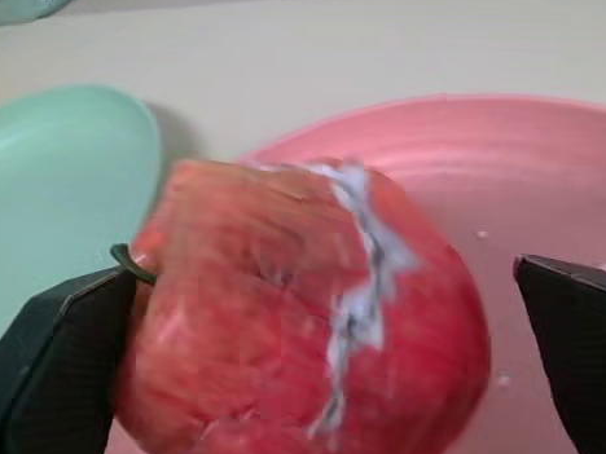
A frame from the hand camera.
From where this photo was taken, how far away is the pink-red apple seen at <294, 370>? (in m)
The range from the camera to the pink-red apple seen at <294, 370> is 0.081 m.
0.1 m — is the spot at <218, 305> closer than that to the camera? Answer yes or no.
Yes
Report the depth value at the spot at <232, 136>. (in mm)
The camera sees the spot at <232, 136> at a depth of 224 mm.
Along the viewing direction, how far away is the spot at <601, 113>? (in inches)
Measured from the camera, the spot at <601, 113> is 6.1 in away.
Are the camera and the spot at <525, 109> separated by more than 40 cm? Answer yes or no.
No
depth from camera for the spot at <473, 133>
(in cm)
The spot at <473, 133> sits 17.0 cm from the camera.
